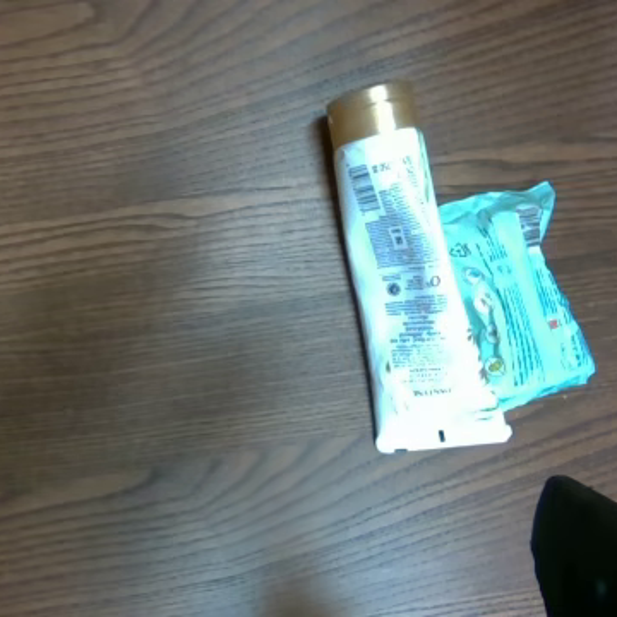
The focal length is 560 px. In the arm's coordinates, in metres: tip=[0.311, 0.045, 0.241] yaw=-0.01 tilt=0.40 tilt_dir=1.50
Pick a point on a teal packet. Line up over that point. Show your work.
Teal packet: pixel (527, 335)
Going straight down, the gripper lands at: (217, 342)
Gap right in the image ≈ 0.178 m
Gap up in the image ≈ 0.009 m
Image right, in the arm's axes = (cos(yaw), sin(yaw)) = (cos(-0.01), sin(-0.01)) = (1.000, -0.010)
Image up, in the arm's axes = (-sin(yaw), cos(yaw)) = (0.010, 1.000)
Move = gap right * image right + gap up * image up = 0.178 * (1.000, -0.010) + 0.009 * (0.010, 1.000) = (0.178, 0.007) m
New position = tip + move = (0.311, 0.045) + (0.178, 0.007) = (0.489, 0.052) m
Length of the move = sqrt(0.178^2 + 0.007^2) = 0.178 m
Lined up before the move (within 0.02 m)? 0.178 >= 0.02, so no
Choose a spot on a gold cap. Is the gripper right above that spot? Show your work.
Gold cap: pixel (371, 112)
Going straight down, the gripper lands at: (217, 342)
Gap right in the image ≈ 0.080 m
Gap up in the image ≈ 0.128 m
Image right, in the arm's axes = (cos(yaw), sin(yaw)) = (cos(-0.01), sin(-0.01)) = (1.000, -0.010)
Image up, in the arm's axes = (-sin(yaw), cos(yaw)) = (0.010, 1.000)
Move = gap right * image right + gap up * image up = 0.080 * (1.000, -0.010) + 0.128 * (0.010, 1.000) = (0.081, 0.127) m
New position = tip + move = (0.311, 0.045) + (0.081, 0.127) = (0.392, 0.172) m
Length of the move = sqrt(0.081^2 + 0.127^2) = 0.151 m
Lined up (within 0.02 m)? 0.151 >= 0.02, so no
